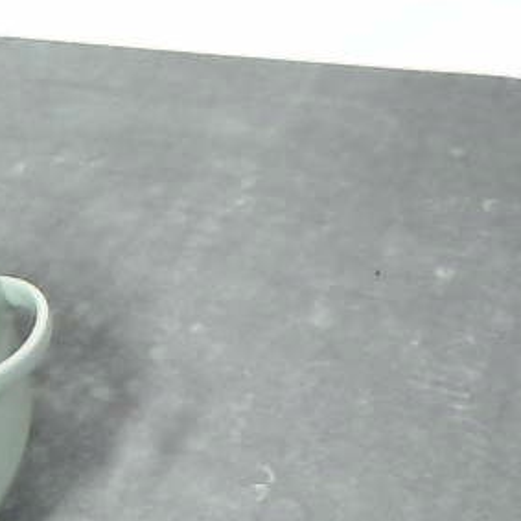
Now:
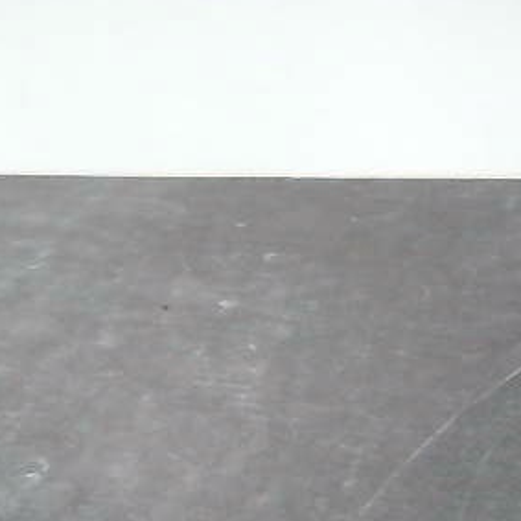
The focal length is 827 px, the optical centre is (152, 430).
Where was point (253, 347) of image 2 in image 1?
[471, 339]
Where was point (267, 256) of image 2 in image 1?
[487, 205]
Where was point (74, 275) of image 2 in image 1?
[282, 218]
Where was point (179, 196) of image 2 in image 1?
[388, 98]
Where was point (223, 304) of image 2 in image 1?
[440, 274]
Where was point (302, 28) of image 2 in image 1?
out of view
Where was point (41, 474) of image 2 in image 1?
[268, 486]
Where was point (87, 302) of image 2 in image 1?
[297, 260]
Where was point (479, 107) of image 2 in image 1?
out of view
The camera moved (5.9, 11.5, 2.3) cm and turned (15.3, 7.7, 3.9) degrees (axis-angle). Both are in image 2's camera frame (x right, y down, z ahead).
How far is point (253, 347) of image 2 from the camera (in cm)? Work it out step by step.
Match in image 1: (471, 339)
Lens distortion: small
Without the rotation = (471, 339) rotated by (-15.3, -7.7, -3.9) degrees = (350, 543)
Parallax in y = 543 - 347 = 196 px
Pixels from centre = 543 - 430 = 113 px
Depth = (focal length * move down - pixels from centre * move ahead) / parallax = (827 * 11.5 - 113 * 2.3) / 196 = (9510.5 - 259.9) / 196 = 9250.6 / 196 = 47.2 cm
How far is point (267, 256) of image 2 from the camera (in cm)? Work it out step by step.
Match in image 1: (487, 205)
Lens distortion: small
Without the rotation = (487, 205) rotated by (-15.3, -7.7, -3.9) degrees = (346, 419)
Parallax in y = 419 - 256 = 163 px
Pixels from centre = 419 - 430 = -11 px
Depth = (focal length * move down - pixels from centre * move ahead) / parallax = (827 * 11.5 - (-11) * 2.3) / 163 = (9510.5 - (-25.3)) / 163 = 9535.8 / 163 = 58.5 cm
